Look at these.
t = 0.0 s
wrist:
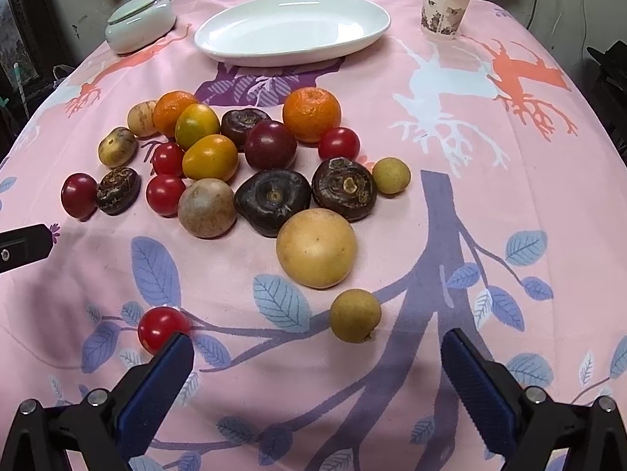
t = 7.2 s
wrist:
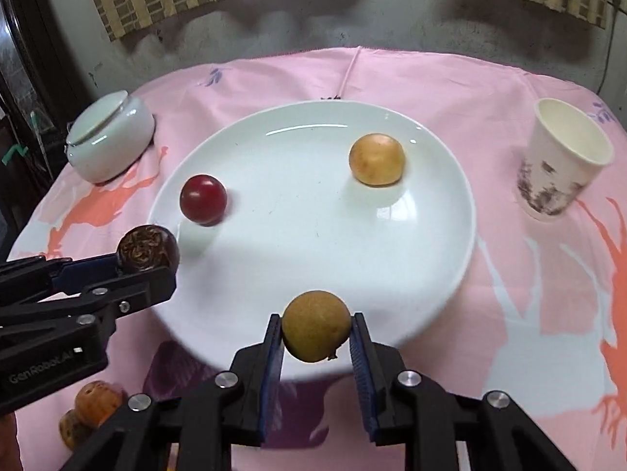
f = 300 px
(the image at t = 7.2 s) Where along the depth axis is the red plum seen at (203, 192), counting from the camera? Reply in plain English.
About 221 mm.
